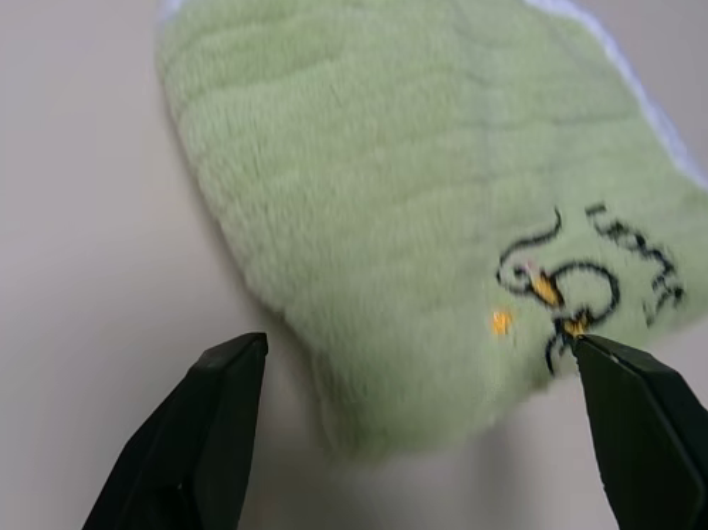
> Roughly how far is the spot at pixel (668,30) from the spot at pixel (56,316) in the actual scene (centimetres)? Just the number.
35.5
> What distance separates the spot at pixel (288,444) from the spot at pixel (81,255) (centimetres)? Just the number.
7.2
> How far away does the spot at pixel (362,220) sit from the point where this was shot (centimetres)? Just the number.
15.3
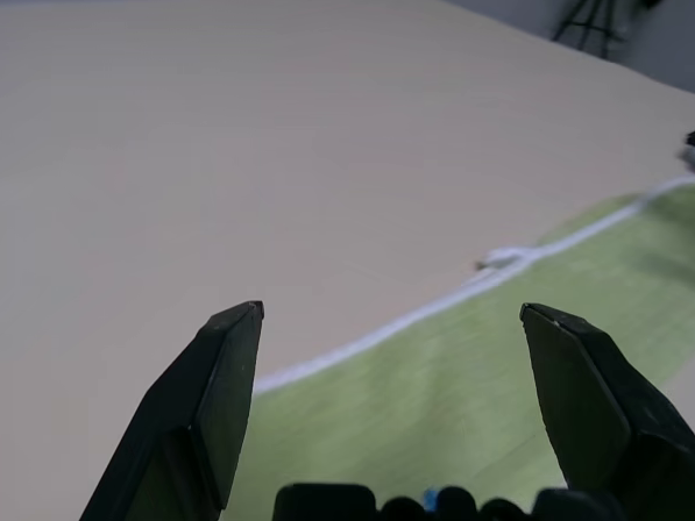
> Roughly how far is the spot at pixel (207,470) from the spot at pixel (238,18) in the actual scene (centimetres)? Just the number.
84.1
> What distance separates the spot at pixel (679,66) from the spot at pixel (506,459) (centimetres)? Just the number.
205.5
> How far away does the spot at pixel (679,66) sit from the point where this was shot (centimetres)? Just the number.
171.0
